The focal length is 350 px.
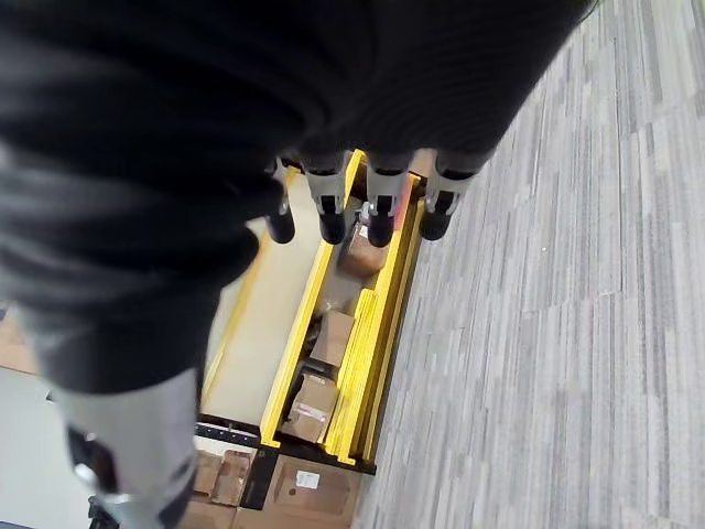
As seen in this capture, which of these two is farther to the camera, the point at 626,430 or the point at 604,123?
the point at 604,123

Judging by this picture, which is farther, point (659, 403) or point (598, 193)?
point (598, 193)

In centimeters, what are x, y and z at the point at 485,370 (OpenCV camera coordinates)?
(45.7, 26.9, 106.8)

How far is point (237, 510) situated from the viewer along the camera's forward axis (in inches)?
59.06

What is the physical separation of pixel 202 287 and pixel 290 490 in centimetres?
175.9

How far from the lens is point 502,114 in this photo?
9.5 centimetres

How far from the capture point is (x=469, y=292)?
128.1 centimetres

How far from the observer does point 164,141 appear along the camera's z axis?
0.203 ft

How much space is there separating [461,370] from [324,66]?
4.087 ft

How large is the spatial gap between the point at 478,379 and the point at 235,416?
1283mm

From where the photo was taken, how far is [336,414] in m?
1.618

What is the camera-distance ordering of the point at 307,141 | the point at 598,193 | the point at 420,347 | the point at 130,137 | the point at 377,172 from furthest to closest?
the point at 420,347
the point at 598,193
the point at 377,172
the point at 307,141
the point at 130,137

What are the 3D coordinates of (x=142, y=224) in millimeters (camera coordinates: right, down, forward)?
(-37, -11, 67)

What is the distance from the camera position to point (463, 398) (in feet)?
3.691

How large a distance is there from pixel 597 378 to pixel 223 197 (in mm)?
886

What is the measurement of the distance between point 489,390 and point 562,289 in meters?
0.350

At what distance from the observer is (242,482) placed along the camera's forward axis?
61.15 inches

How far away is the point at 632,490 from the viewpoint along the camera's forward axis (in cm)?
59.3

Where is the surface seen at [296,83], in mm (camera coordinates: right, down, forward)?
(-7, -38, 67)

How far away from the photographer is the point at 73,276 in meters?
0.068

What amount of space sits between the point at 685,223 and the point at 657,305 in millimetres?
163

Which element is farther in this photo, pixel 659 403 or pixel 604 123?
pixel 604 123

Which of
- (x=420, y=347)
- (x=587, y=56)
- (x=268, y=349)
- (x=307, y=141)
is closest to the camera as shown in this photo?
(x=307, y=141)
